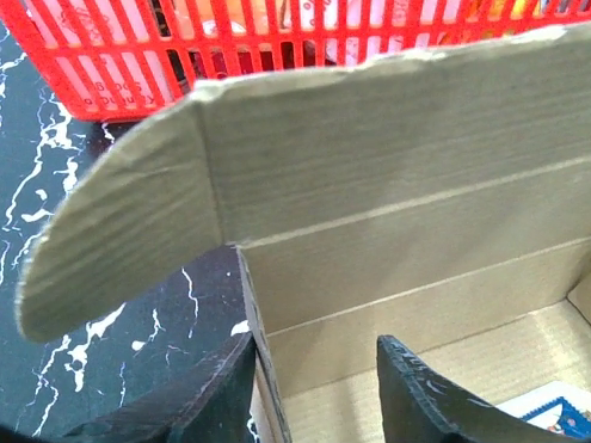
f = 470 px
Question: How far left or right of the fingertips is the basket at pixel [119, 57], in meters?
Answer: Around 0.130 meters to the left.

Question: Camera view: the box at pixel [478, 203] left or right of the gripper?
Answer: That's right.

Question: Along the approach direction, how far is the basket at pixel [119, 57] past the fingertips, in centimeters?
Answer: 22.7 centimeters.

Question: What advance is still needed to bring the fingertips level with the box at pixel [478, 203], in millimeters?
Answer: 29 millimeters along the approach axis.

